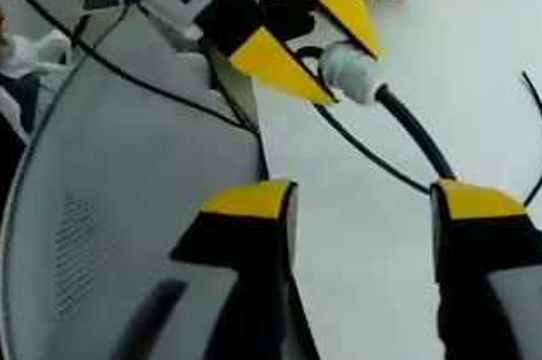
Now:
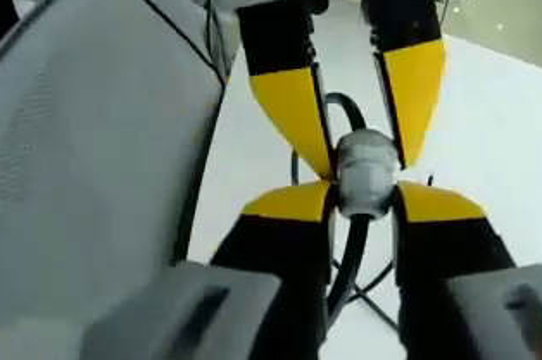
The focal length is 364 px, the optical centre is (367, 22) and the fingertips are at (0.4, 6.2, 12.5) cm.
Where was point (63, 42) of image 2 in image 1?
[77, 153]
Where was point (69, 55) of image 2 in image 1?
[91, 163]
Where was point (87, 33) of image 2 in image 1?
[97, 132]
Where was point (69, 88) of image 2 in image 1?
[103, 188]
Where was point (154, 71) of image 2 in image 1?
[181, 144]
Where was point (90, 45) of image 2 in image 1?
[105, 142]
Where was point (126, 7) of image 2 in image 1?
[123, 95]
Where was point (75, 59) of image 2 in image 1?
[97, 163]
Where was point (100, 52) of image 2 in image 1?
[118, 144]
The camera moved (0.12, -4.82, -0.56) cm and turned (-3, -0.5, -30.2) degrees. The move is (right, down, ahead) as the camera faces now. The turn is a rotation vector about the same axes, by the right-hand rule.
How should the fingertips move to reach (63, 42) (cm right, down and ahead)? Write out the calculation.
Match in image 1: (77, 153)
Lens distortion: too large to triangulate
Depth ≈ 18.8 cm
Right of the camera ≈ -21.3 cm
Down from the camera ≈ 1.4 cm
From the fingertips = (right, down, depth) - fingertips = (-21.3, 1.4, 18.8) - (0.4, 6.2, 12.5) = (-21.7, -4.8, 6.3) cm
Between the fingers? no
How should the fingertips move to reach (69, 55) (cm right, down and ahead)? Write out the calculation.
Match in image 1: (91, 163)
Lens distortion: too large to triangulate
Depth ≈ 19.4 cm
Right of the camera ≈ -21.2 cm
Down from the camera ≈ 2.4 cm
From the fingertips = (right, down, depth) - fingertips = (-21.2, 2.4, 19.4) - (0.4, 6.2, 12.5) = (-21.6, -3.8, 6.9) cm
Between the fingers? no
